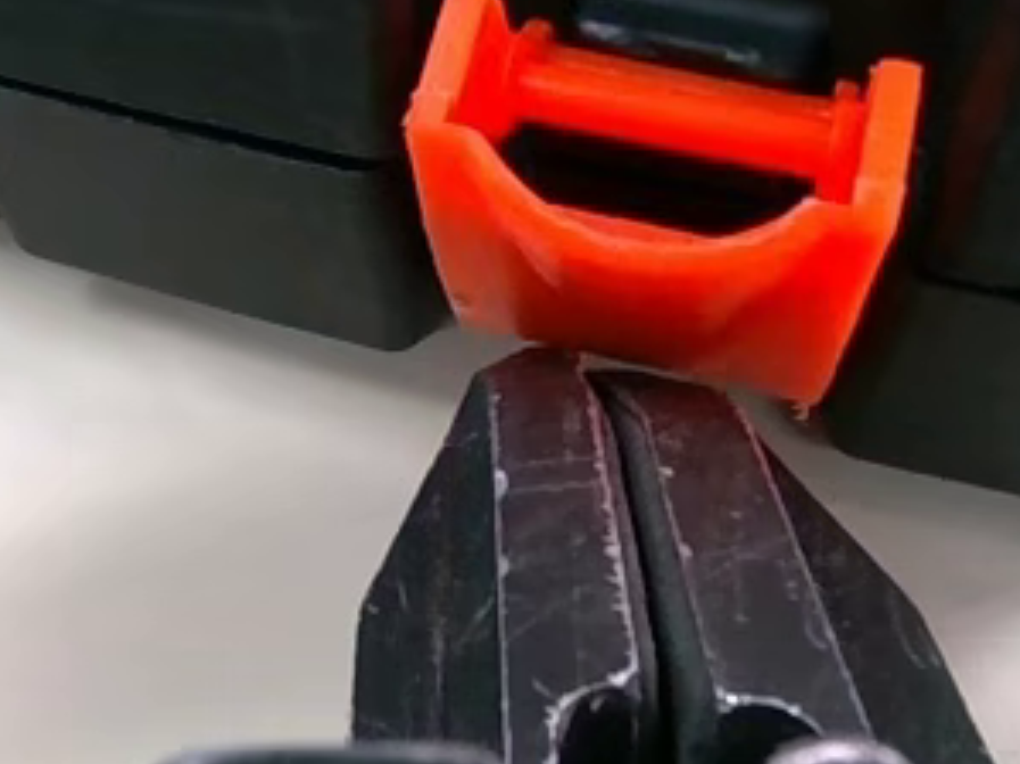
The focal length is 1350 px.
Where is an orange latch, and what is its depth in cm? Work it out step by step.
Position in the image: (748, 308)
Edge pixels: (412, 149), (891, 238)
Span in pixels = sqrt((891 - 412)**2 + (238 - 149)**2) = 487 px
True span ~ 2.8 cm
Distance = focal length * true span / span in pixels = 1350 * 2.8 / 487 = 7.8 cm
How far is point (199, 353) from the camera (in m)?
0.115
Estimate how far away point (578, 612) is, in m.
0.064
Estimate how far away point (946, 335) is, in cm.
9.0
